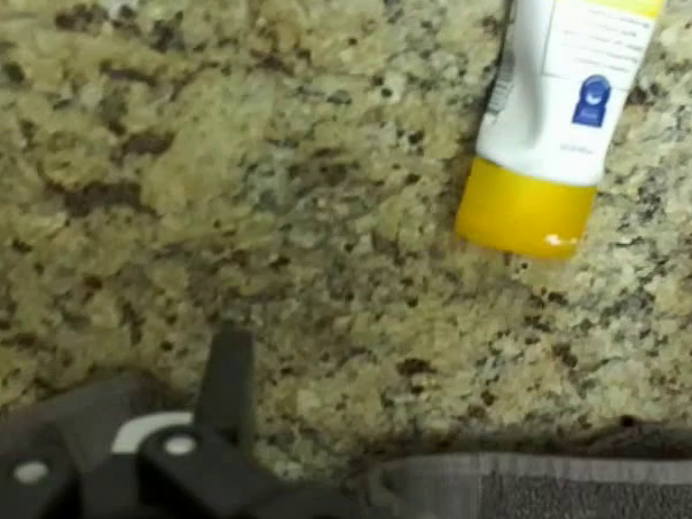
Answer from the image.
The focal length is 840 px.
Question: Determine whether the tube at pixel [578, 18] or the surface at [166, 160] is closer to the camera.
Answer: The tube at pixel [578, 18]

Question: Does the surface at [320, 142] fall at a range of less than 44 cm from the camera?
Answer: Yes

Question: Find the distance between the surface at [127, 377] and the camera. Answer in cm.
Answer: 31.9 cm

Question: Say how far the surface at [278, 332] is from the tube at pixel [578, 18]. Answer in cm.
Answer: 15.3 cm

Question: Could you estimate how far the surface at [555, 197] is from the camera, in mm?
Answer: 262 mm

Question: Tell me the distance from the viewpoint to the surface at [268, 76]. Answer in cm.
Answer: 27.6 cm

